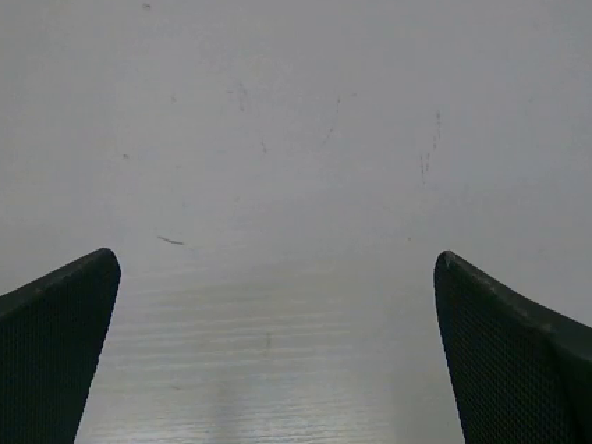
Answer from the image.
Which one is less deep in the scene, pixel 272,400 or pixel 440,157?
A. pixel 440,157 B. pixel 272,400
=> B
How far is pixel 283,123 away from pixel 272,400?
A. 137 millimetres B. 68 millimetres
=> A
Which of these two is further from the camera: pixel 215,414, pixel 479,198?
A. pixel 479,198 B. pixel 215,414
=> A
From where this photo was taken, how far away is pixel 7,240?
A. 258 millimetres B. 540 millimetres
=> A
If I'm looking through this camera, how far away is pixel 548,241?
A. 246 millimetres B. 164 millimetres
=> A
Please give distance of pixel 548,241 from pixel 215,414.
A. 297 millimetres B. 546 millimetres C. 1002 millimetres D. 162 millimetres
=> D
